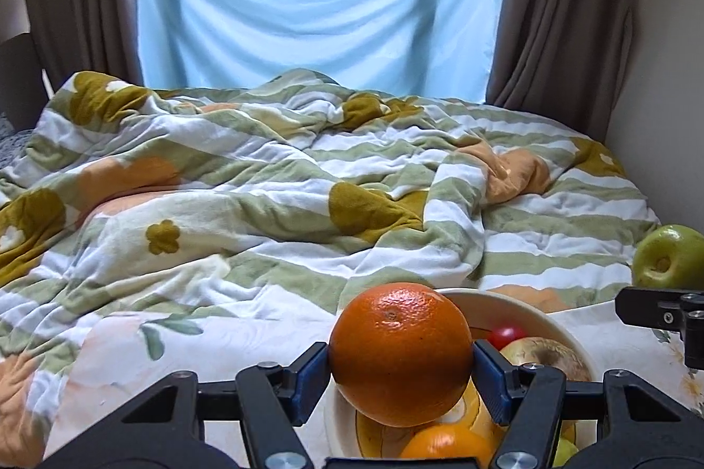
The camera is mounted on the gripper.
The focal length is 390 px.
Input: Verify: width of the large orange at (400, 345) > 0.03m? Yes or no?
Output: yes
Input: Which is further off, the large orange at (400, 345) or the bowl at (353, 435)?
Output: the bowl
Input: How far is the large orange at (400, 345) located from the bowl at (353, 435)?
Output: 14.0cm
